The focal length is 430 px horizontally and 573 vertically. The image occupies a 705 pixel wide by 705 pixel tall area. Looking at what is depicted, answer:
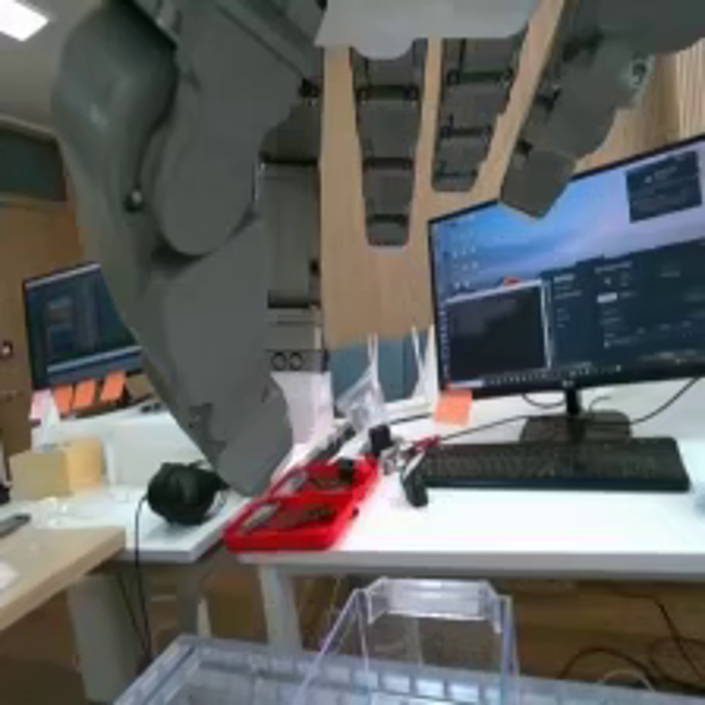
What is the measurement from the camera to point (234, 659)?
1.207 feet

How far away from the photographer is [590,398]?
1057mm

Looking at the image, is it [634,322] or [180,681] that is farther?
[634,322]

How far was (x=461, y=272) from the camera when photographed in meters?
0.99

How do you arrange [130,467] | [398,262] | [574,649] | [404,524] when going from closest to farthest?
[404,524], [130,467], [574,649], [398,262]

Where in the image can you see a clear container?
[423,605]

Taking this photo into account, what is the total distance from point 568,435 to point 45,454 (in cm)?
133.8

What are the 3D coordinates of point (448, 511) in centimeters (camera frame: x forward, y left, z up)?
(70.3, -14.9, -19.7)

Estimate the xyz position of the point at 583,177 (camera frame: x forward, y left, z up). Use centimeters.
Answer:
(86.1, -45.6, 26.3)

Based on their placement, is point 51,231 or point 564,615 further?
point 51,231

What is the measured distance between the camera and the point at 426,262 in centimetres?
273.7

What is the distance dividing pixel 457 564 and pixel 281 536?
0.904ft

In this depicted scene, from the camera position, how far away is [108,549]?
79.0cm

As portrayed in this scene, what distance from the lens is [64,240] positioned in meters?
4.25

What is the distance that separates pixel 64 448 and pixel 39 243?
3.72 m

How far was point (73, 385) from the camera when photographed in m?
1.59

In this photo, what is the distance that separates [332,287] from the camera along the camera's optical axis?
118.40 inches

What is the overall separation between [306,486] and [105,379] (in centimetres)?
107.5
